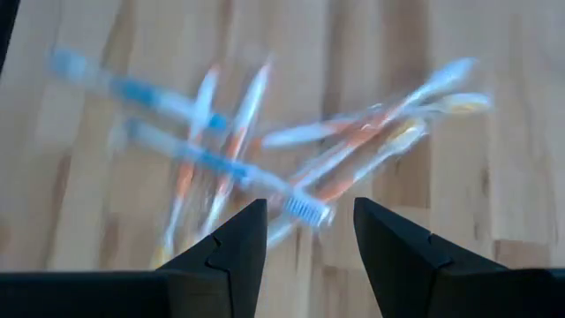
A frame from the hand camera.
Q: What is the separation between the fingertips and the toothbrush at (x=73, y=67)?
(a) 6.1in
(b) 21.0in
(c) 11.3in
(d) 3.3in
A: (c)
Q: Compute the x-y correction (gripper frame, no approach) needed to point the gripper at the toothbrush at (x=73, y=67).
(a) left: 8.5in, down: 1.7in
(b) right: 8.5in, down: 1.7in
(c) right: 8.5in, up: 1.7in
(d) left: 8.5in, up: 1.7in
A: (d)
